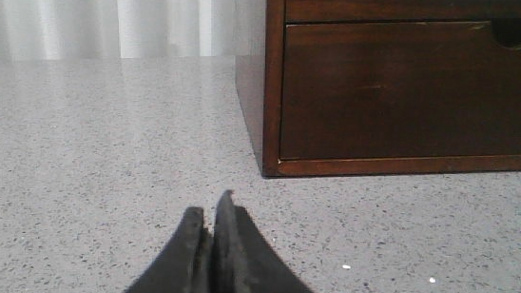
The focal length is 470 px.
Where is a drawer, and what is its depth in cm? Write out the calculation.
Location: (401, 88)
Opposite edges: (398, 23), (401, 157)
Size in pixels = √((401 − 398)² + (157 − 23)²) = 134 px
Physical size ≈ 9.9 cm
Distance = focal length × physical size ÷ size in pixels = 470 × 9.9 ÷ 134 = 34.7 cm
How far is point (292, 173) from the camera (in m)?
0.350
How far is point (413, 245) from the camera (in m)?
0.273
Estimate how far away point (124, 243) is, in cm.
28.0
